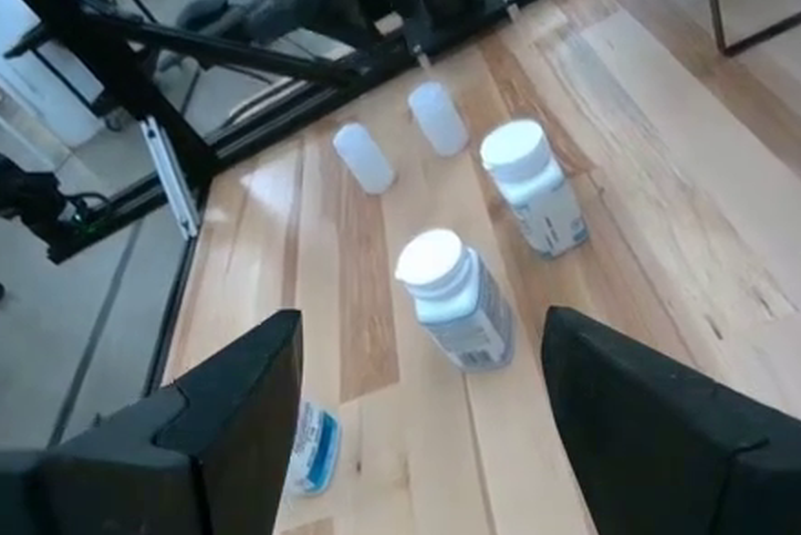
Counting only the direction the gripper points, the tiny bottle at (433, 110) is ahead of the jaw tips by 41 cm.
From where the picture was taken, the small white-capped bottle at (462, 305) is about 33 cm away.
To line up with the small white-capped bottle at (462, 305), the gripper must shift right.
